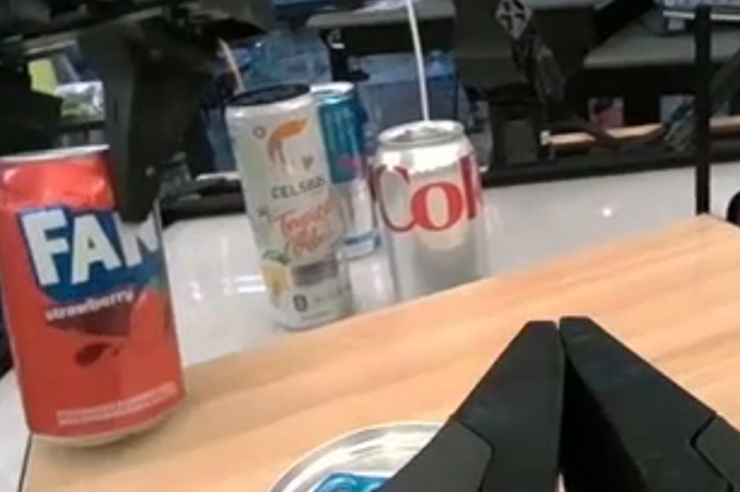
The overall length of the red can located at (x=83, y=285) works out to 124mm.
Along the camera's viewing axis, the red can located at (x=83, y=285) is 315mm out.
